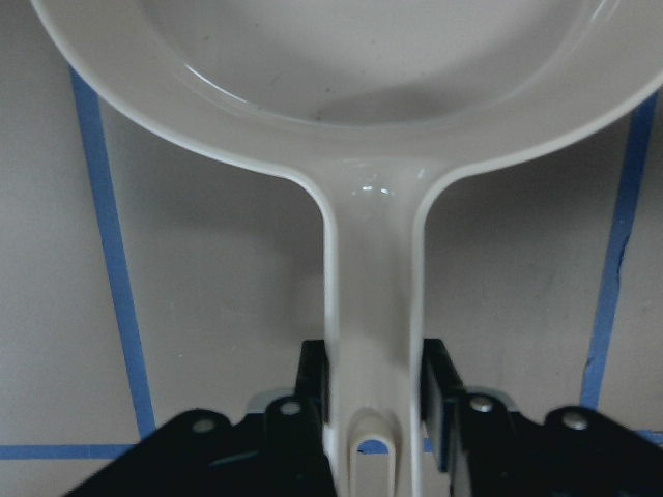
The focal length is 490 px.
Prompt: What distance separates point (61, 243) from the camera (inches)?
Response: 9 in.

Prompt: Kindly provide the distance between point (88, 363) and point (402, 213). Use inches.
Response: 7 in.

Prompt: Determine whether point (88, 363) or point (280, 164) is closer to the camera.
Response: Point (280, 164).

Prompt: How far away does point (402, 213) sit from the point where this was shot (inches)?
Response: 6 in.

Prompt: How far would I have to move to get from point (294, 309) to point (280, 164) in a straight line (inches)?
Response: 4 in.

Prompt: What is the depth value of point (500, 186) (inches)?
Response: 9 in.

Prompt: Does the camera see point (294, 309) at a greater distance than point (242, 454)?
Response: Yes.

